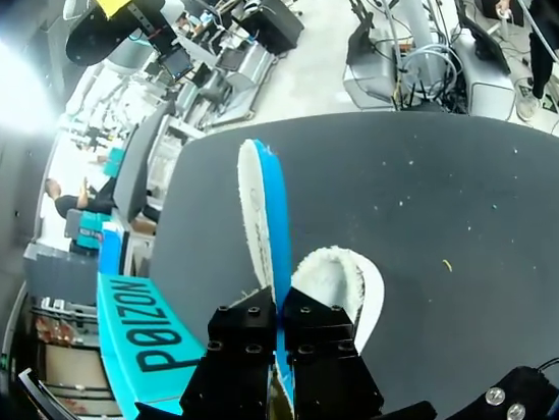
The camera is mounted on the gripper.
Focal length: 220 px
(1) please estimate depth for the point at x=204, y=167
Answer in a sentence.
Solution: Its depth is about 0.425 meters.
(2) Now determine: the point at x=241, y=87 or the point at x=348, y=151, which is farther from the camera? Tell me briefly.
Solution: The point at x=241, y=87.
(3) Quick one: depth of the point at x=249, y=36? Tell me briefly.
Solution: Estimated at 1.586 meters.
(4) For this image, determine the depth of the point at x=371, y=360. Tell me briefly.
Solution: Maybe 0.154 meters.
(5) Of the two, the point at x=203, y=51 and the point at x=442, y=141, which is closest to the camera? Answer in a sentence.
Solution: It's the point at x=442, y=141.
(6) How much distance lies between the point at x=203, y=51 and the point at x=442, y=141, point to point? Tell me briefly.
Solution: About 2.106 meters, straight-line.
